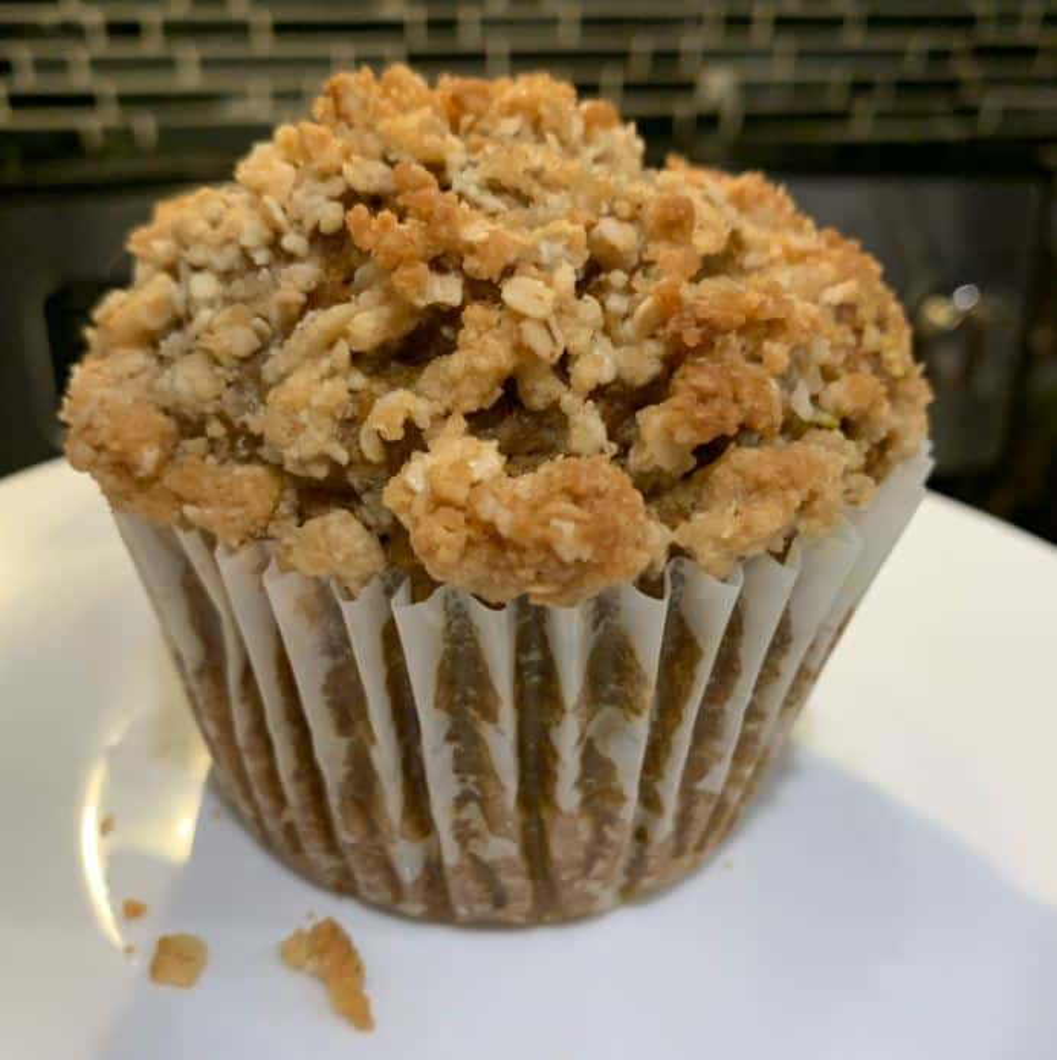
What's the physical length of the crumb on plate at (332, 969)? Roughly is fine. Tell me briefly. Best guess, 0.01 m.
